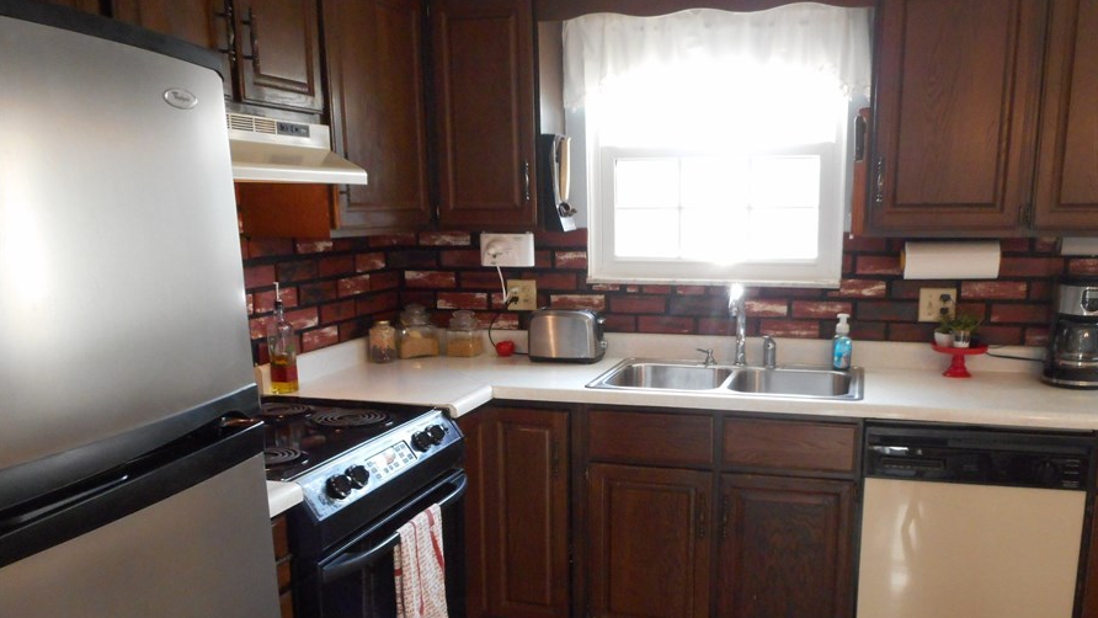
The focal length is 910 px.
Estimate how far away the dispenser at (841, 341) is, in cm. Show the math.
Endpoints: (842, 312), (842, 371)
Real size ≈ 20.2 cm
Size in the image = 371 − 312 = 59 px
Depth = focal length × real size / size in the image = 910 × 20.2 / 59 = 311.6 cm
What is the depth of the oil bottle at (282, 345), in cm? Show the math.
Endpoints: (276, 283), (285, 394)
Real size ≈ 33.8 cm
Size in the image = √((285 − 276)² + (394 − 283)²) = 111 px
Depth = focal length × real size / size in the image = 910 × 33.8 / 111 = 277.1 cm
